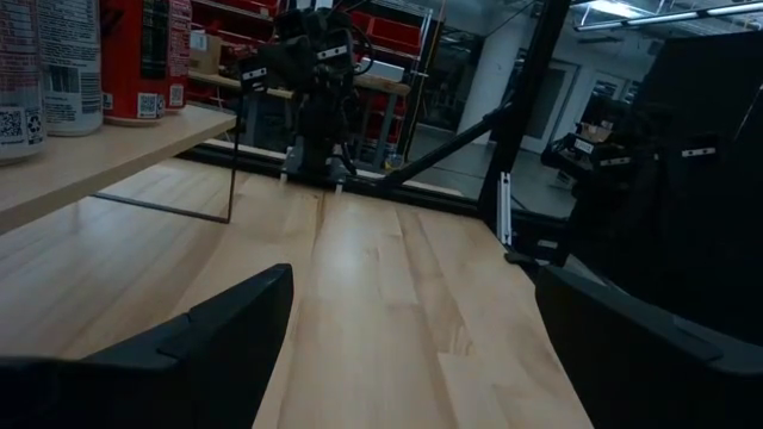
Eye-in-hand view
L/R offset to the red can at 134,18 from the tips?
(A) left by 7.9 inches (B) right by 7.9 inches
(A)
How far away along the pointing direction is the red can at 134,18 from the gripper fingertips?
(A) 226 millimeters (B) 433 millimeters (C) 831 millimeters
(A)
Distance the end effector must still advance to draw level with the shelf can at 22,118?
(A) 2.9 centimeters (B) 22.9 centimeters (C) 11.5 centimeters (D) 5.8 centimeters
(C)
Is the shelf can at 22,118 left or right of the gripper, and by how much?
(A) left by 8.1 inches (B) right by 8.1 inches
(A)
